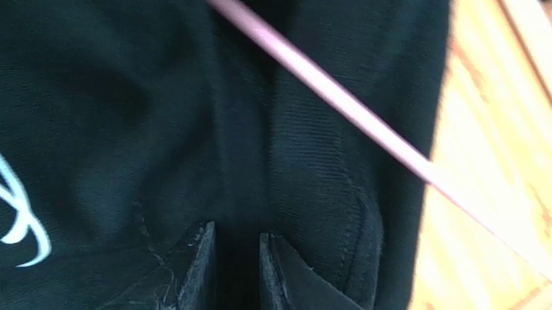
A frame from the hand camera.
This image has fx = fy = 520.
the shirt at (97, 109) L/R of the gripper	left
the shirt at (97, 109) forward distance from tips along the gripper's axis	11 millimeters
